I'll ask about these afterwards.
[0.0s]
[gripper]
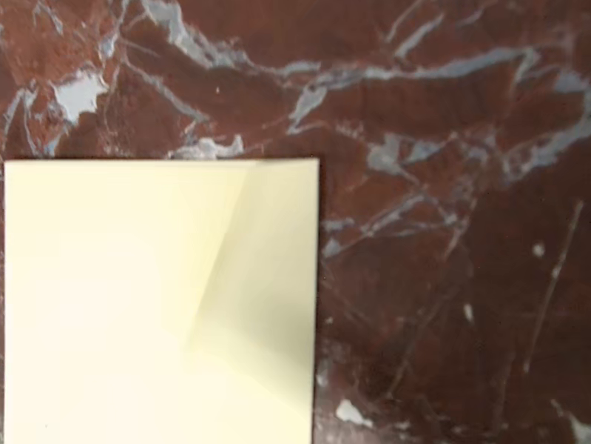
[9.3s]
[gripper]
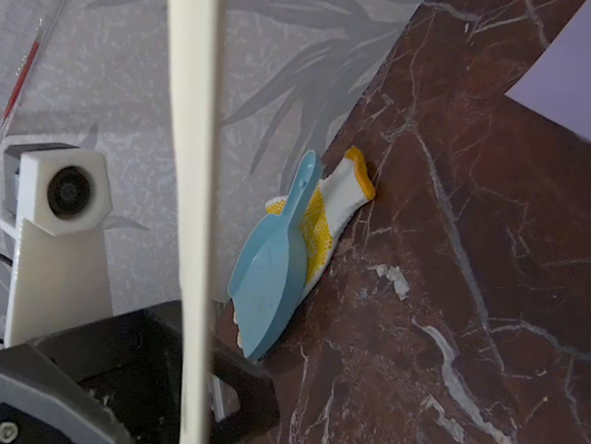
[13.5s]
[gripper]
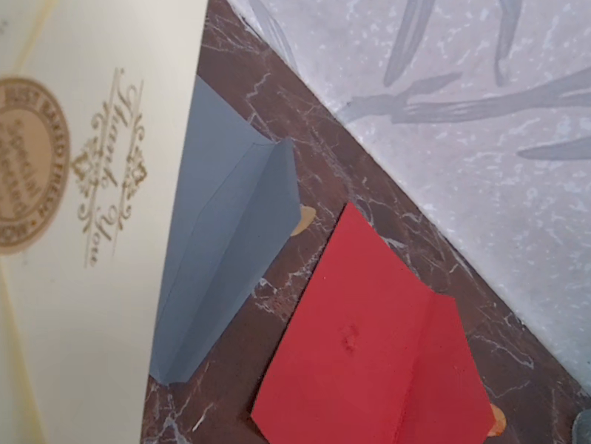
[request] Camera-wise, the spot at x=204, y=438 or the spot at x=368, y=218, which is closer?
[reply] Looking at the spot at x=204, y=438 and the spot at x=368, y=218, what sits nearer the lens is the spot at x=204, y=438.
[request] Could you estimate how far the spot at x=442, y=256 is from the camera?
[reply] The camera sees the spot at x=442, y=256 at a depth of 53.7 centimeters.
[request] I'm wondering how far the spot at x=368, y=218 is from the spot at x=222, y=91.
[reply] A straight line from the spot at x=222, y=91 to the spot at x=368, y=218 would be 17.3 centimeters long.
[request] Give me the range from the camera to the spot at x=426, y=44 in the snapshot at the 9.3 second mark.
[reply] The spot at x=426, y=44 in the snapshot at the 9.3 second mark lies at roughly 50.7 centimeters from the camera.
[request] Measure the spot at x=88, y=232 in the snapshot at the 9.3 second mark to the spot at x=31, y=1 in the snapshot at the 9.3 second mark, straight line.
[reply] The vector from the spot at x=88, y=232 in the snapshot at the 9.3 second mark to the spot at x=31, y=1 in the snapshot at the 9.3 second mark has a length of 41.8 centimeters.
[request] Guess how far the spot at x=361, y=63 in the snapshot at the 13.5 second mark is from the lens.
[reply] Relative to the camera, the spot at x=361, y=63 in the snapshot at the 13.5 second mark sits at a depth of 52.5 centimeters.
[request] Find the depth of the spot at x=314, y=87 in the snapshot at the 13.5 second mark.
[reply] The estimated depth of the spot at x=314, y=87 in the snapshot at the 13.5 second mark from the camera is 54.8 centimeters.
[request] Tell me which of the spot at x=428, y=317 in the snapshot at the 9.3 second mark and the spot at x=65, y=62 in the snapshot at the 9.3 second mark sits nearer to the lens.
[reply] Of the spot at x=428, y=317 in the snapshot at the 9.3 second mark and the spot at x=65, y=62 in the snapshot at the 9.3 second mark, the lower depth value goes to the spot at x=428, y=317 in the snapshot at the 9.3 second mark.
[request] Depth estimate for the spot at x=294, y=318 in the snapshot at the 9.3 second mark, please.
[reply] Judging by eye, the spot at x=294, y=318 in the snapshot at the 9.3 second mark is 50.3 centimeters from the camera.
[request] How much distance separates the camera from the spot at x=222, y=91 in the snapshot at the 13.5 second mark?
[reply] The camera is separated from the spot at x=222, y=91 in the snapshot at the 13.5 second mark by 41.7 centimeters.
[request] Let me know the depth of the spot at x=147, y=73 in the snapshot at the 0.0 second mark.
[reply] The depth of the spot at x=147, y=73 in the snapshot at the 0.0 second mark is 14.4 centimeters.
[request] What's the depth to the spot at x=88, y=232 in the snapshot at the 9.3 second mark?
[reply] The distance between the camera and the spot at x=88, y=232 in the snapshot at the 9.3 second mark comes out to 20.6 centimeters.
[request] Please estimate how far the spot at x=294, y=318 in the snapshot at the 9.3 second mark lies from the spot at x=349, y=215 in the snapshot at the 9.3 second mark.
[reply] As the crow flies, the spot at x=294, y=318 in the snapshot at the 9.3 second mark to the spot at x=349, y=215 in the snapshot at the 9.3 second mark is 10.8 centimeters.
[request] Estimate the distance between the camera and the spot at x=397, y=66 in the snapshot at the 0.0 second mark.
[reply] Along the camera's viewing axis, the spot at x=397, y=66 in the snapshot at the 0.0 second mark is 12.6 centimeters out.
